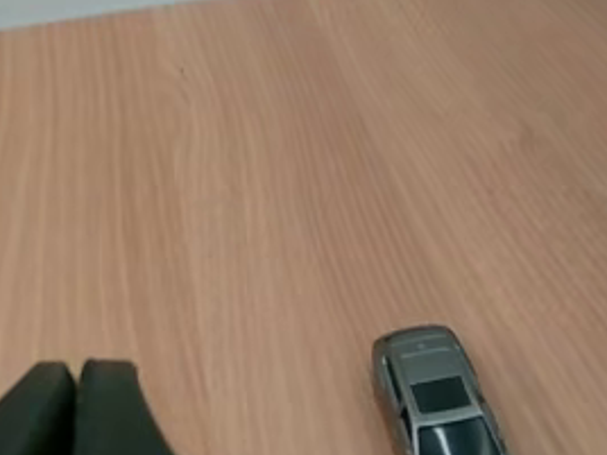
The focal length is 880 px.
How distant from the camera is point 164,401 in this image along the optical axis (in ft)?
0.890

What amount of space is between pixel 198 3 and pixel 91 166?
150 millimetres

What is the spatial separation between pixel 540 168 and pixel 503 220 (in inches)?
1.43

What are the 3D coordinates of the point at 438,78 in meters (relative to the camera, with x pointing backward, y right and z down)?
(-0.408, 0.060, -0.069)

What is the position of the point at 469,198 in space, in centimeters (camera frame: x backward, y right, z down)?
(-34.3, 6.1, -1.2)

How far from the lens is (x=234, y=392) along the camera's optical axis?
0.899 ft

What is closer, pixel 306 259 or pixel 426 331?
pixel 426 331

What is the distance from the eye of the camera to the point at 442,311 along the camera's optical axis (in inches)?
11.79

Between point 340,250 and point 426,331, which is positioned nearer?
point 426,331

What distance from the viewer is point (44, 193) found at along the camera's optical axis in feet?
1.148

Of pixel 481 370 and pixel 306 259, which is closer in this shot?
pixel 481 370

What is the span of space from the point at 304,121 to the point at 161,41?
105 mm

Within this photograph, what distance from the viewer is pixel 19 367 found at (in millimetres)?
281

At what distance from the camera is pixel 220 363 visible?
0.929ft

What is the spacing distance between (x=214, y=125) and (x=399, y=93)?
0.084m

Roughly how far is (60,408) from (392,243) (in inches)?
9.21

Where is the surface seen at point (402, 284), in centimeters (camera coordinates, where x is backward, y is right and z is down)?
(-31.0, 3.2, 1.9)

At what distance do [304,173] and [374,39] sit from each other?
113mm

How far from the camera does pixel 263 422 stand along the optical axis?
0.266 meters

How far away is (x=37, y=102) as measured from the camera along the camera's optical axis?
15.87 inches

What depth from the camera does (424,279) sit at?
0.310 m
